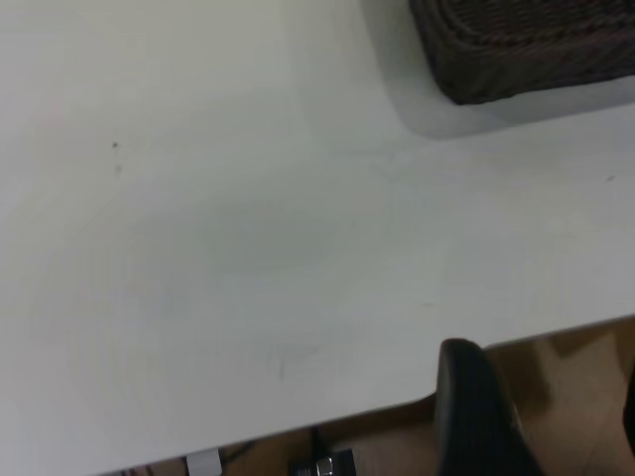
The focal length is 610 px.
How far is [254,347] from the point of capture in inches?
16.27

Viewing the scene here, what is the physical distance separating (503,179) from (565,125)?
0.232ft

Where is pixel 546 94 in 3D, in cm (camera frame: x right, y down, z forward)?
(17.6, -12.0, 48.7)

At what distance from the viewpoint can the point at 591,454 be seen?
1.06 meters

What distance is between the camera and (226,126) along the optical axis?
0.47m

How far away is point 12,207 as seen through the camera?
1.457 feet

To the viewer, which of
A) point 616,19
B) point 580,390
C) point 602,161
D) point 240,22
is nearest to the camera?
point 616,19

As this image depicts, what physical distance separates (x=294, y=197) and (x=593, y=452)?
34.55 inches

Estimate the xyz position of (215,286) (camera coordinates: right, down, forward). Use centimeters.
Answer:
(-7.6, 2.9, 42.7)

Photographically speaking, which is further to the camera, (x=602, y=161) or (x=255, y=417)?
(x=602, y=161)

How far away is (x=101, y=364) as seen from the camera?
40.7 cm

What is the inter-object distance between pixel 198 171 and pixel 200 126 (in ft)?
0.13

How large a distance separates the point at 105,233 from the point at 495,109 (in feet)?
1.02

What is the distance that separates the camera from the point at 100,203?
1.466ft

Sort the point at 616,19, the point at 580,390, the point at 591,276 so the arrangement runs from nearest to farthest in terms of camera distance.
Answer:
the point at 616,19
the point at 591,276
the point at 580,390

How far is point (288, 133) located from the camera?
47.1 centimetres

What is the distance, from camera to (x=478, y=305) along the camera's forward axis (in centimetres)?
42.7

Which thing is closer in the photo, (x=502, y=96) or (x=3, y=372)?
(x=3, y=372)

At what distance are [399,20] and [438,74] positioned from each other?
7.5cm

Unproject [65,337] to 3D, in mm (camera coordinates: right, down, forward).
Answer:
(-174, 62, 413)

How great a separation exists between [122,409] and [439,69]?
0.33 metres

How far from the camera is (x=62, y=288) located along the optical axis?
424 mm

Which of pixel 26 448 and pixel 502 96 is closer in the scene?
pixel 26 448
